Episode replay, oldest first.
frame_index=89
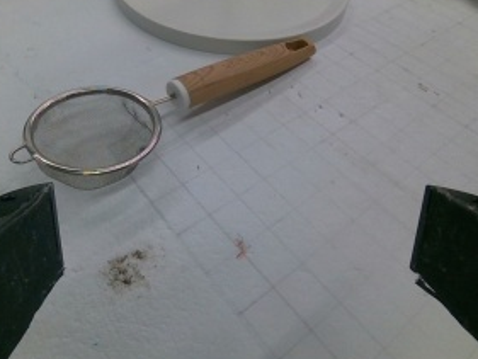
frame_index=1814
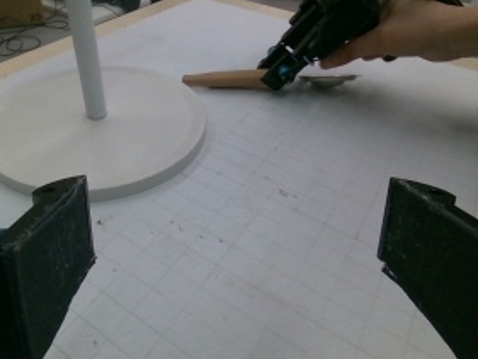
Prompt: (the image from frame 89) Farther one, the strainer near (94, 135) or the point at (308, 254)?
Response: The strainer near (94, 135).

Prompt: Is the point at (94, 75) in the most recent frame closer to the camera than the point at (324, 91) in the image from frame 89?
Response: No.

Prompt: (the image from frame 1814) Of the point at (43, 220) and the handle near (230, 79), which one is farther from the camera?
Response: The handle near (230, 79).

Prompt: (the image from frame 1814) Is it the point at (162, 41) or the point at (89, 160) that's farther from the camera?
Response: The point at (162, 41).

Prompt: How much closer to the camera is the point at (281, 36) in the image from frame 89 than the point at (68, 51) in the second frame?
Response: 18.2 centimeters.

